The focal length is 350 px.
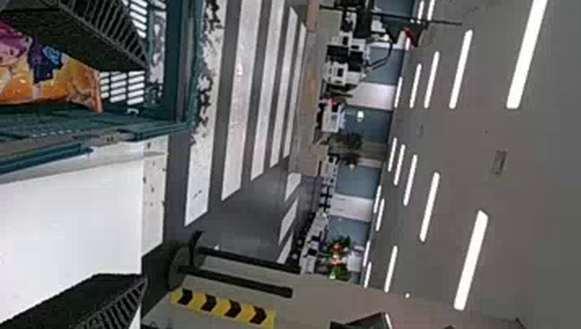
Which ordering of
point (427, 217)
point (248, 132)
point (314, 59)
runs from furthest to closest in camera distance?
point (314, 59)
point (427, 217)
point (248, 132)

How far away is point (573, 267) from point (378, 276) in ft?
25.020

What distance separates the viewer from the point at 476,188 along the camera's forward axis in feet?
14.278

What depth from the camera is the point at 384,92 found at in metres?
12.081

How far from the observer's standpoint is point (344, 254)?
33.947 feet

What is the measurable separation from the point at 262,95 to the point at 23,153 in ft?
13.141

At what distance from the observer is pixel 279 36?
442.9 cm

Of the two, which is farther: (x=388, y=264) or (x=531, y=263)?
(x=388, y=264)

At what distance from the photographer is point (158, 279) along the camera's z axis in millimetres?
2352

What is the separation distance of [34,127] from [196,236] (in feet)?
8.803

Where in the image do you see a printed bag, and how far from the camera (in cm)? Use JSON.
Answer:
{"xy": [41, 69], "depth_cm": 35.4}

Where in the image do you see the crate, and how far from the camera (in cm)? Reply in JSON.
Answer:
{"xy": [171, 59], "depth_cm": 44.0}

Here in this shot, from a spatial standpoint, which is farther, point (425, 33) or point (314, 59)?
point (425, 33)

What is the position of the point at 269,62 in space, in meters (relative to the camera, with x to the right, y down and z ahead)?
(-0.252, -1.200, 4.188)

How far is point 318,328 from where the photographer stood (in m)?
2.403

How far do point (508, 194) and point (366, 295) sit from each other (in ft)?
5.808

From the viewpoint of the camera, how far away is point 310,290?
2900 millimetres

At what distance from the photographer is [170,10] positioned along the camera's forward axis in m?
0.430

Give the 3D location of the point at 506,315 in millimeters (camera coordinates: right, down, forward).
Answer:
(1881, 1314, 3069)
